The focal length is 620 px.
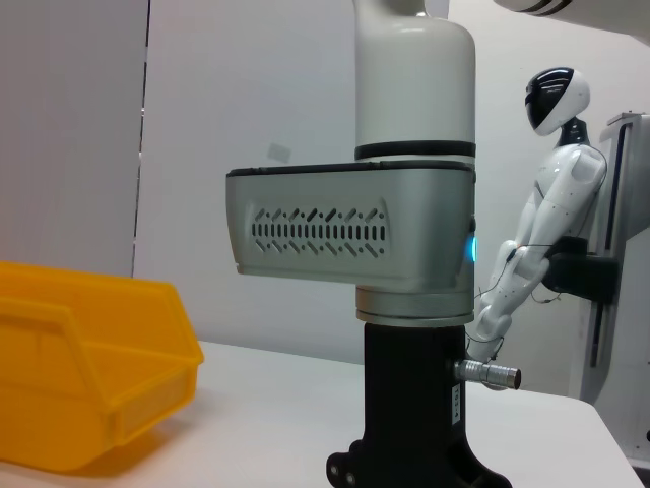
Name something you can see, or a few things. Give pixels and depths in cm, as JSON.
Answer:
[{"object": "yellow bin", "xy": [82, 367], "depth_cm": 40.8}]

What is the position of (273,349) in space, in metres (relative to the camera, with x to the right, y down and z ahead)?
(-0.061, 0.142, 0.850)

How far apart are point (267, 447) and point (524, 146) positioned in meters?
2.083

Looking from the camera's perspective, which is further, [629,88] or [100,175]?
[629,88]

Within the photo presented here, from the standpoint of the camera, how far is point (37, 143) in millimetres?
663

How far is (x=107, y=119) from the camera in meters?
0.786

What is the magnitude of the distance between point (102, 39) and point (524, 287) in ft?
4.640

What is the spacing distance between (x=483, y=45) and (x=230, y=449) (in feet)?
7.125

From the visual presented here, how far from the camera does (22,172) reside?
25.44 inches

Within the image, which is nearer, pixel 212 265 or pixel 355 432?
pixel 355 432

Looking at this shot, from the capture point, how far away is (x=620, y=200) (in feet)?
5.966

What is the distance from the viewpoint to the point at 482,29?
92.08 inches

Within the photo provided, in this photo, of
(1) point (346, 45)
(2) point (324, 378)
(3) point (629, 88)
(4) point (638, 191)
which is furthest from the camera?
(3) point (629, 88)

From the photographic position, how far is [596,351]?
6.115ft

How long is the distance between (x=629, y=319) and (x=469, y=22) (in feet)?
4.042

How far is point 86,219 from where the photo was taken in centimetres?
76.4

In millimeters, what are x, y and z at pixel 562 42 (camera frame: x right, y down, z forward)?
(894, -748, 2292)

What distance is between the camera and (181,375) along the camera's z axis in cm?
50.4
